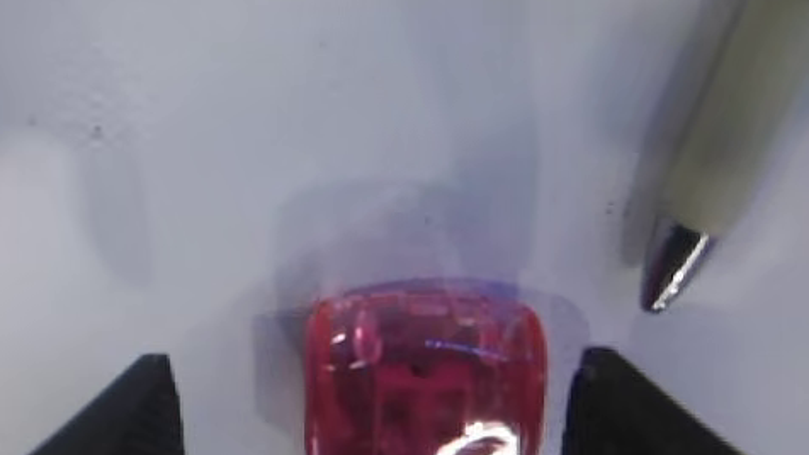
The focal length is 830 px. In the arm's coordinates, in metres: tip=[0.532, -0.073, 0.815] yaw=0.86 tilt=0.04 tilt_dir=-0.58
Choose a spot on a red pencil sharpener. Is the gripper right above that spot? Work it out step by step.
Red pencil sharpener: pixel (427, 411)
Where the gripper would land: (368, 356)
Gap right in the image: about 0.009 m
Gap up in the image: about -0.008 m
Image right, in the arm's axes = (cos(yaw), sin(yaw)) = (cos(0.86), sin(0.86)) = (0.652, 0.758)
Image up, in the arm's axes = (-sin(yaw), cos(yaw)) = (-0.758, 0.652)
Move = gap right * image right + gap up * image up = 0.009 * (0.652, 0.758) + (-0.008) * (-0.758, 0.652) = (0.012, 0.002) m
Goal = tip + move = (0.532, -0.073) + (0.012, 0.002) = (0.544, -0.071) m
Distance to move = sqrt(0.012^2 + 0.002^2) = 0.012 m
Lined up (within 0.02 m)? 0.012 < 0.02, so yes
